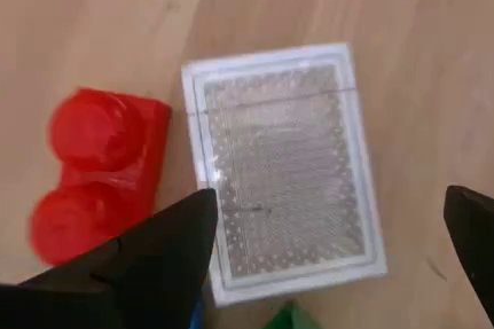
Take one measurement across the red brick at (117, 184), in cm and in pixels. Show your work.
Physical span ≈ 3.2 cm
Opposite edges: (60, 173), (156, 192)
Apparent span = √((156 − 60)² + (192 − 173)²) = 98 px
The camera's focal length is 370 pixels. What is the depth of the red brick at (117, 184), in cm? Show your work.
Distance = focal length × physical span ÷ apparent span = 370 × 3.2 ÷ 98 = 12.1 cm
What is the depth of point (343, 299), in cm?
13.6
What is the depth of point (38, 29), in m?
0.148
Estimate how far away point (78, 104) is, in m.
0.116
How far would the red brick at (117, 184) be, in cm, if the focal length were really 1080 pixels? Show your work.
Distance = focal length × physical span ÷ apparent span = 1080 × 3.2 ÷ 98 = 35.3 cm
